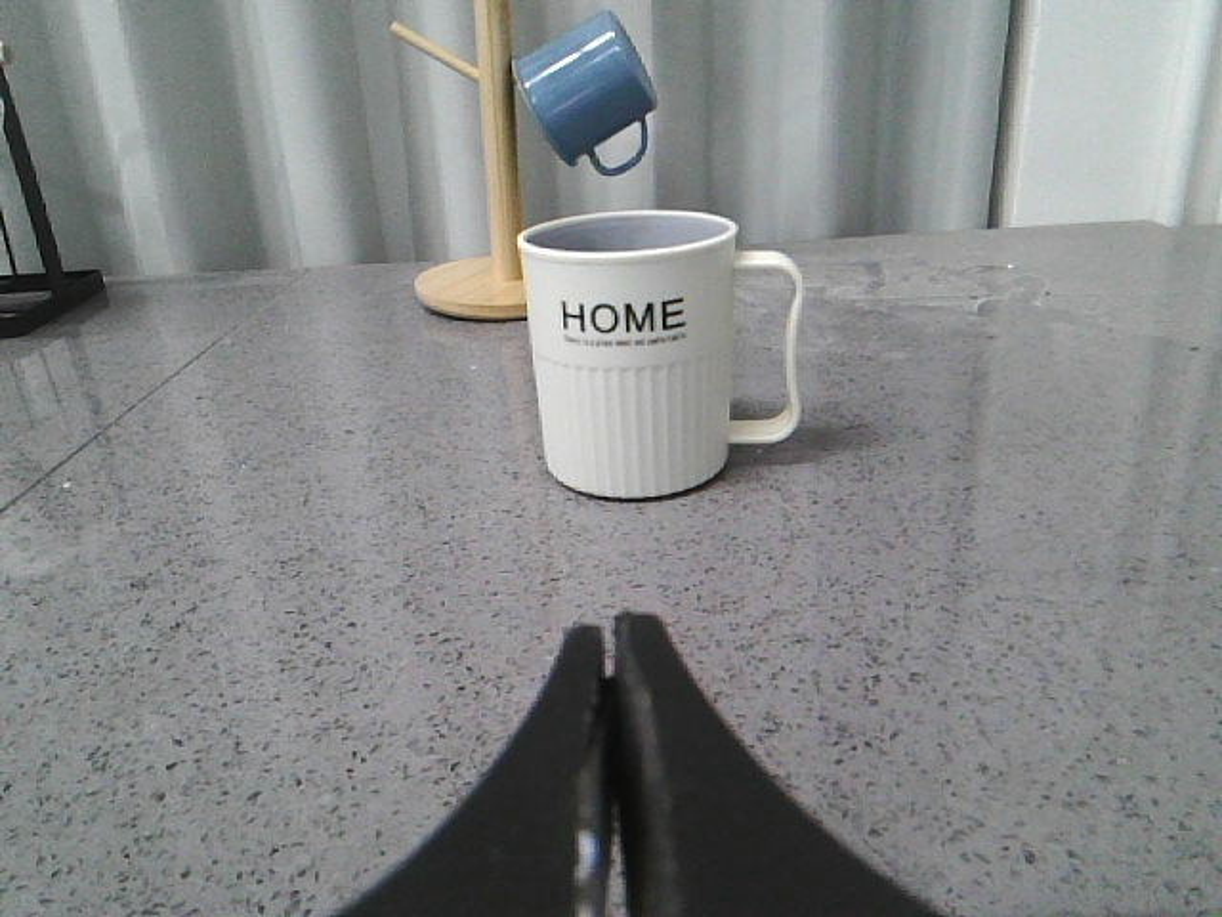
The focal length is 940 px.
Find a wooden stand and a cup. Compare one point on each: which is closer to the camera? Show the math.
Wooden stand: at (472, 287), depth ≈ 62.8 cm
Cup: at (631, 291), depth ≈ 32.7 cm
Depths: 32.7 < 62.8
Answer: cup
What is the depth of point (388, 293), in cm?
67.7
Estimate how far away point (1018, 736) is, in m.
0.237
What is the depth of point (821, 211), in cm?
78.8
